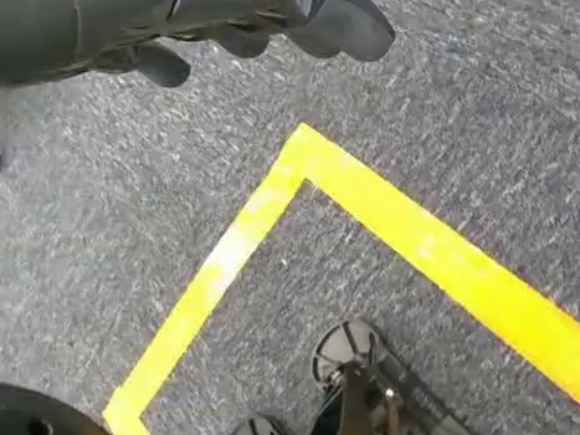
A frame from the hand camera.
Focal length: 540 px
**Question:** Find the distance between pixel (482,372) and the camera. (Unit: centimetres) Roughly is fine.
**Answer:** 43 centimetres.

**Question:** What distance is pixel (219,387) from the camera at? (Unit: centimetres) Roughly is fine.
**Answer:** 52 centimetres.

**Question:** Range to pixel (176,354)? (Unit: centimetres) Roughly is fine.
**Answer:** 54 centimetres.

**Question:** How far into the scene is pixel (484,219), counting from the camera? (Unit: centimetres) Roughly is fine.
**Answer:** 44 centimetres.

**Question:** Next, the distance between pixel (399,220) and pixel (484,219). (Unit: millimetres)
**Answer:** 67 millimetres.

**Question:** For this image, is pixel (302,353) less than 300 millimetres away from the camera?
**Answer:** Nope.

